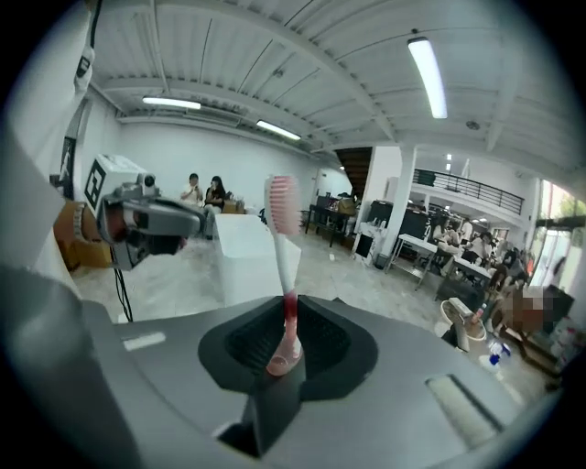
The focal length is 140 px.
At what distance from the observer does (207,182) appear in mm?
3638

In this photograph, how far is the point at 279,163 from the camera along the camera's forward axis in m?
4.606

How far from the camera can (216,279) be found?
1.518 metres

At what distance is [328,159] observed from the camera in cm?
489.7

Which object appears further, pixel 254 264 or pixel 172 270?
pixel 172 270

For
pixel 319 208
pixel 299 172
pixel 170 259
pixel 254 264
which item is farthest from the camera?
pixel 299 172

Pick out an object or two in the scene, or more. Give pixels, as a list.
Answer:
- toothbrush (286,266)

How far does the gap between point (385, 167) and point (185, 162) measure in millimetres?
5647

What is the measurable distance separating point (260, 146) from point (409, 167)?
4189mm

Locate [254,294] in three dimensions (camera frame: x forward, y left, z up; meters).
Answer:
(1.288, 0.385, -0.635)

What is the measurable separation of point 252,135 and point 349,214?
11.875 ft

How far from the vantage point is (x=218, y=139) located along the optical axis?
3382 millimetres

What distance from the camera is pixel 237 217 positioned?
223.6 centimetres

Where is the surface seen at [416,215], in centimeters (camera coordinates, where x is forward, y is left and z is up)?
(238.2, -263.5, 32.4)

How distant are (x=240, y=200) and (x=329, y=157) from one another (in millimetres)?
3650

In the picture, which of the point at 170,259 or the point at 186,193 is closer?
the point at 170,259

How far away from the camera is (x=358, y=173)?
13.243ft

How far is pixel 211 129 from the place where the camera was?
10.382 feet
